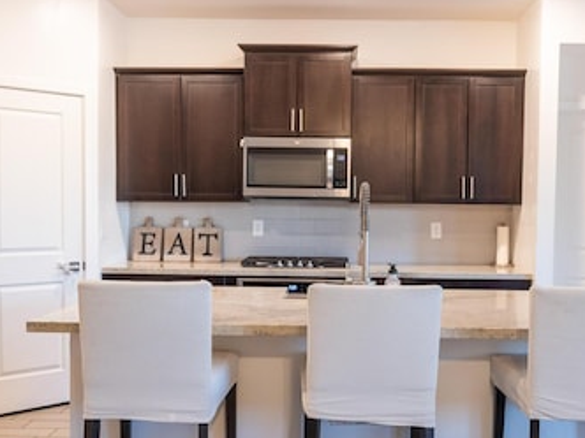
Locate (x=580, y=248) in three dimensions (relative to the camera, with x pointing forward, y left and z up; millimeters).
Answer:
(4695, -2064, -217)

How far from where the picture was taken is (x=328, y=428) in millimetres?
2567

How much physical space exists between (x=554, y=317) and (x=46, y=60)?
339 centimetres

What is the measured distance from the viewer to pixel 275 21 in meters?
4.88

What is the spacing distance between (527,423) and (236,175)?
2.71 m

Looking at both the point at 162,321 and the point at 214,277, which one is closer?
the point at 162,321

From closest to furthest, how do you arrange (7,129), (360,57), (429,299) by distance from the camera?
1. (429,299)
2. (7,129)
3. (360,57)

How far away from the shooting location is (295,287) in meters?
2.96

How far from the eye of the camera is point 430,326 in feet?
6.72

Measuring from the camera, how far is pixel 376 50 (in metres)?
4.88

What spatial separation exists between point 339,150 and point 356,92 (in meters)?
0.46

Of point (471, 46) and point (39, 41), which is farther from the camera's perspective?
point (471, 46)

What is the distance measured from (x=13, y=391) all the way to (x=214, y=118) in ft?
7.20

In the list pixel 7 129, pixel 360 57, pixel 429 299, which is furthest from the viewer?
pixel 360 57

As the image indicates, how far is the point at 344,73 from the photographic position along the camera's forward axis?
177 inches

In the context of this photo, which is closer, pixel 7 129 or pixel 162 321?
pixel 162 321

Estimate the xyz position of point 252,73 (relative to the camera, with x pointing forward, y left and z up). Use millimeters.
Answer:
(4513, 265, 982)

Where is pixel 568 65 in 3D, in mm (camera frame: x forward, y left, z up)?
(4633, -1922, 1062)

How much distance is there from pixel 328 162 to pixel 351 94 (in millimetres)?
503

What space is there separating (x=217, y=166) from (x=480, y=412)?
2708mm

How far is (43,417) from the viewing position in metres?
3.96

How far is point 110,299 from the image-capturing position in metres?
2.06

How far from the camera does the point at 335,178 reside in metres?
4.46
